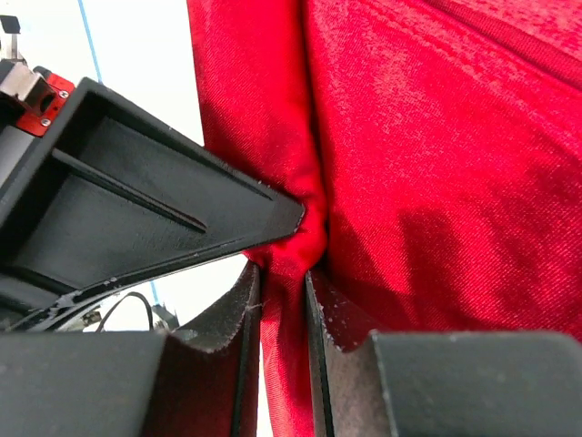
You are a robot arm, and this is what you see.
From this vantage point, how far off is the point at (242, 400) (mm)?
73 millimetres
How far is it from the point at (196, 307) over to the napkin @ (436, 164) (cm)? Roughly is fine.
24 centimetres
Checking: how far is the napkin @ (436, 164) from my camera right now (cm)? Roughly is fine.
9 centimetres
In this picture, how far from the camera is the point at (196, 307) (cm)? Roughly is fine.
28 centimetres
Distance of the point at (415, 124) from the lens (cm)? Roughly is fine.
10 centimetres
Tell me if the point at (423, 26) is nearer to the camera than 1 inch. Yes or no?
No
